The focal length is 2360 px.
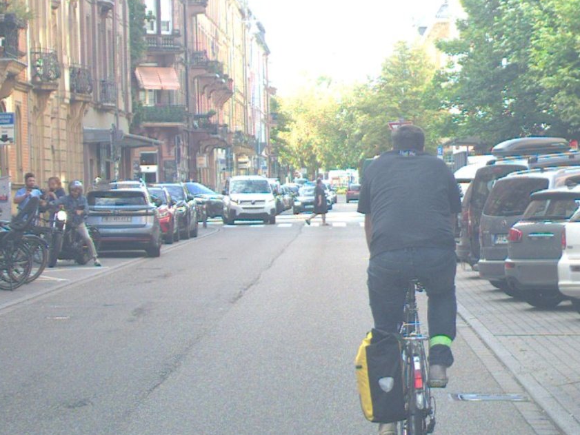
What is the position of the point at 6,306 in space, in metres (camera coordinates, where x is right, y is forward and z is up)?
(-3.44, 28.84, -1.07)

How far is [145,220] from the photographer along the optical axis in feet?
161

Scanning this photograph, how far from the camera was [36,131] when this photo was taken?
5439cm

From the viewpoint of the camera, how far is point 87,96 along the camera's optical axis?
70780 millimetres

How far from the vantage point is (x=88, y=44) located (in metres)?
71.4

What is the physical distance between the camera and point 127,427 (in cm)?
1502

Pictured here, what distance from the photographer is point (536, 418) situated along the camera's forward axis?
15571mm

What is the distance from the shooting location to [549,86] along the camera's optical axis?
73544 mm

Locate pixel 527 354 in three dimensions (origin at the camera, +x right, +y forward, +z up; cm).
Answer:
(210, 2074, -120)

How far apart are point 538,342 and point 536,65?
2241 inches

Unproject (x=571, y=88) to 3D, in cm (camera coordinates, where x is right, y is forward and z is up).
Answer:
(923, 7717, 420)

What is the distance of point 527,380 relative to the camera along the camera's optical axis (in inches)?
730

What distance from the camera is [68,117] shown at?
66804mm

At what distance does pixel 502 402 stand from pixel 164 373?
3.50 metres
